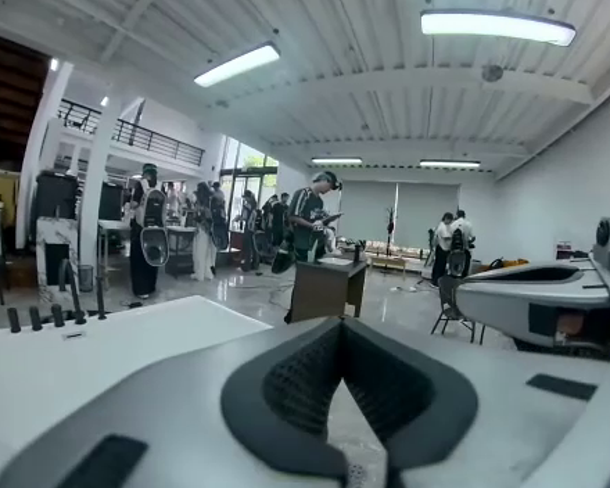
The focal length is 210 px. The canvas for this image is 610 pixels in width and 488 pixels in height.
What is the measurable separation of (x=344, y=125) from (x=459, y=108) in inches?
74.27

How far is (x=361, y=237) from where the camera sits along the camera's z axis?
4.82m

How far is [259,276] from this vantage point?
12.755 feet

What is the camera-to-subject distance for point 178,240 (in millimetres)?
3113

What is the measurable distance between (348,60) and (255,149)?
9.668 feet

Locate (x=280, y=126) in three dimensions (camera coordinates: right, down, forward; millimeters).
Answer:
(-515, -2196, 3612)

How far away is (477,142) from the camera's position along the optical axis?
268.5 centimetres

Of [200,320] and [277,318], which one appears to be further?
[277,318]

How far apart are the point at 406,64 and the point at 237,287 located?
3618 millimetres

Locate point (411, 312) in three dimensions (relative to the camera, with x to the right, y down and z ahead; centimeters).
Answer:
(140.6, 97.4, 258.9)

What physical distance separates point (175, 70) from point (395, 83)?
275.2 cm

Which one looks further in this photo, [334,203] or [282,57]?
[334,203]

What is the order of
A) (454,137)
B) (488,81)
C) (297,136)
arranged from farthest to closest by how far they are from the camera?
(297,136), (454,137), (488,81)

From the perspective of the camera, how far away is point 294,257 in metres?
2.26

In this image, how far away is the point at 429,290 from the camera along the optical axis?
358.2 centimetres

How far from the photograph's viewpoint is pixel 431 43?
1.15 m

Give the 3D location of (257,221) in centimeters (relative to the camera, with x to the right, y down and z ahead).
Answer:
(-89.4, -41.5, 389.7)

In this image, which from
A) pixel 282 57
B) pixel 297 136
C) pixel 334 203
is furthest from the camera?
pixel 334 203

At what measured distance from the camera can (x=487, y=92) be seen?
1504 mm

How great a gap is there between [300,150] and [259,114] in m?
1.43

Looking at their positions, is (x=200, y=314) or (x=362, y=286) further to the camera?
(x=362, y=286)

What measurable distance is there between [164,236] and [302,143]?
3.33 meters

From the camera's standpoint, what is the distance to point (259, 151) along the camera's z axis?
4.32 metres
